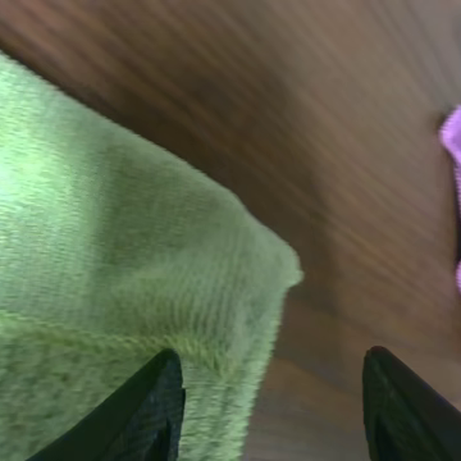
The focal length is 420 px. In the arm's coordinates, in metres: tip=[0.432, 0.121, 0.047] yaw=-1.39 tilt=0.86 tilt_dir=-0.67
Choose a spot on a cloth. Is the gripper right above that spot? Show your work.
Cloth: pixel (62, 256)
Where the gripper would land: (221, 366)
Offset right in the picture ≈ -0.037 m
Offset up in the picture ≈ 0.028 m
Picture right, in the arm's axes = (cos(yaw), sin(yaw)) = (cos(-1.39), sin(-1.39)) = (0.180, -0.984)
Picture up, in the arm's axes = (-sin(yaw), cos(yaw)) = (0.984, 0.180)
Move = offset right × picture right + offset up × picture up = -0.037 × (0.180, -0.984) + 0.028 × (0.984, 0.180) = (0.021, 0.041) m
New position = tip + move = (0.432, 0.121) + (0.021, 0.041) = (0.453, 0.162) m
Distance to move = √(0.021² + 0.041²) = 0.046 m
Lined up (within 0.02 m)? 0.046 ≥ 0.02, so no
